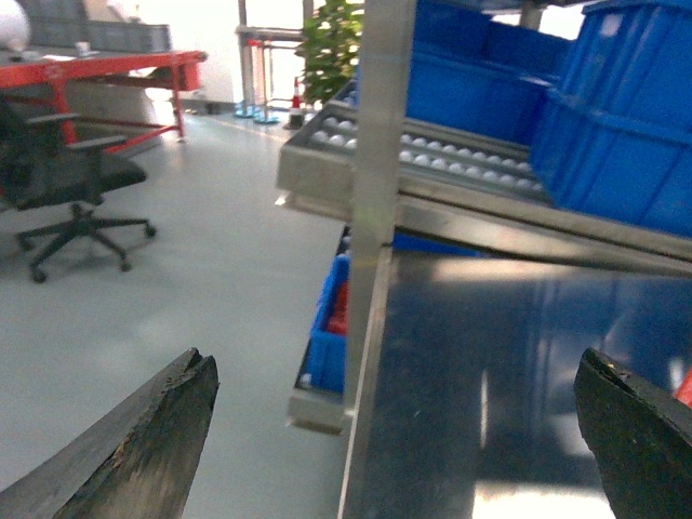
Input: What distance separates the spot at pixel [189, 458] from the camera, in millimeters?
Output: 90 millimeters, roughly.
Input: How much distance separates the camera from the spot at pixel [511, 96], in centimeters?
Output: Somewhere near 108.1 centimeters.
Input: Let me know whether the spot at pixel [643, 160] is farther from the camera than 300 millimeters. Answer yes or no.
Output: Yes.
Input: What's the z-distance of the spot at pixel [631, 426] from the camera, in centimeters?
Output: It's about 8.0 centimeters away.
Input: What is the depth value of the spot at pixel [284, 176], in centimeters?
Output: 68.0 centimeters.
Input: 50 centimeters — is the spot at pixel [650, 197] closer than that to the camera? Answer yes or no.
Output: No.
